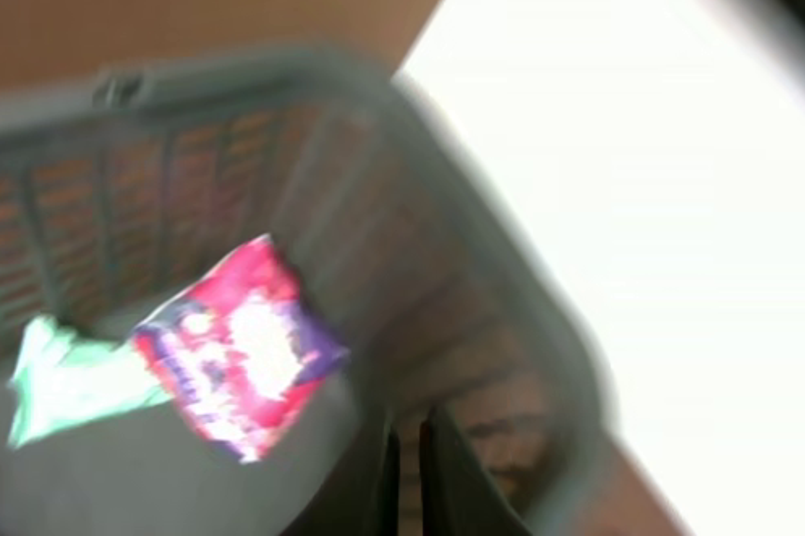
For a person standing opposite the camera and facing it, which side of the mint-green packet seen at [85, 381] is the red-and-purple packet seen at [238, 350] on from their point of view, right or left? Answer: left
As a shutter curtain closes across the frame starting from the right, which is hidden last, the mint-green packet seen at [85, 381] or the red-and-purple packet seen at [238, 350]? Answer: the mint-green packet
